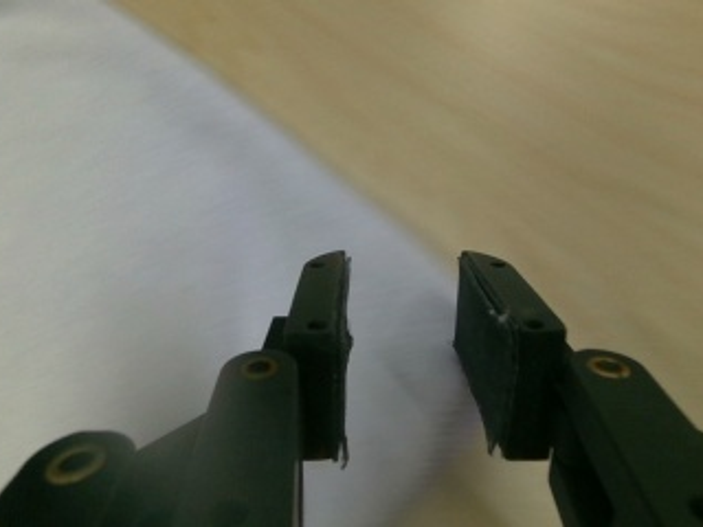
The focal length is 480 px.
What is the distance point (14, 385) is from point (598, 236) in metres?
0.211

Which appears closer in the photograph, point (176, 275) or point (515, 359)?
point (515, 359)

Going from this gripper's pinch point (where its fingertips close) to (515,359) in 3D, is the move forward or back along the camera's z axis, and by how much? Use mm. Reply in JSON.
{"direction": "back", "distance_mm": 36}

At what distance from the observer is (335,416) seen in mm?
77

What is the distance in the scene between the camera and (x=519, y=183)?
175 mm

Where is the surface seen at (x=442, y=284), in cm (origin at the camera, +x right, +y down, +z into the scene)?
(3.1, 0.7, 16.0)

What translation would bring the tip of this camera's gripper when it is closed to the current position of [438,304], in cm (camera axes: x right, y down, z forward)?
(1.7, 0.7, 4.4)

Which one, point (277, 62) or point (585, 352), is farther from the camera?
point (277, 62)

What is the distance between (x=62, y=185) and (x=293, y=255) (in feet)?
0.382

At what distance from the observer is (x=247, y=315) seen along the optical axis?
6.50 inches

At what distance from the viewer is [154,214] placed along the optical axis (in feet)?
0.633

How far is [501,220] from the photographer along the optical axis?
169mm

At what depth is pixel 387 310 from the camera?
0.518ft

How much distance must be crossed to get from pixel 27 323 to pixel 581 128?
22.5 cm

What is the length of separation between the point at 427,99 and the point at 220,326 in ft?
0.408

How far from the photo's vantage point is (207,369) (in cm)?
15.9

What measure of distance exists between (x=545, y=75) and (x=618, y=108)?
33 mm

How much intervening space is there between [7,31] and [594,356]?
13.56 inches

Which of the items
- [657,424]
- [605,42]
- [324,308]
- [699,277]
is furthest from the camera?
[605,42]

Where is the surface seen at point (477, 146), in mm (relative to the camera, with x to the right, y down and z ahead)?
(50, -46, 186)

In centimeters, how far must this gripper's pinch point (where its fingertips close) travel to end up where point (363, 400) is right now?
5.0

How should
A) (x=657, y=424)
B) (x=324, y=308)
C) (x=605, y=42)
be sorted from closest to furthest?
1. (x=657, y=424)
2. (x=324, y=308)
3. (x=605, y=42)

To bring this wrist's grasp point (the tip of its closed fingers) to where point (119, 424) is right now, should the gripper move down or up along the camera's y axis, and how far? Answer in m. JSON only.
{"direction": "down", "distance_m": 0.046}

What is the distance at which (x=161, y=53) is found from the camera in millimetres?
240

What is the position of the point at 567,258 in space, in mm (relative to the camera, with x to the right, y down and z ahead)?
(73, -2, 158)

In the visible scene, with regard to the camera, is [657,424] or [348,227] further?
[348,227]

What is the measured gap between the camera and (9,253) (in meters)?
0.199
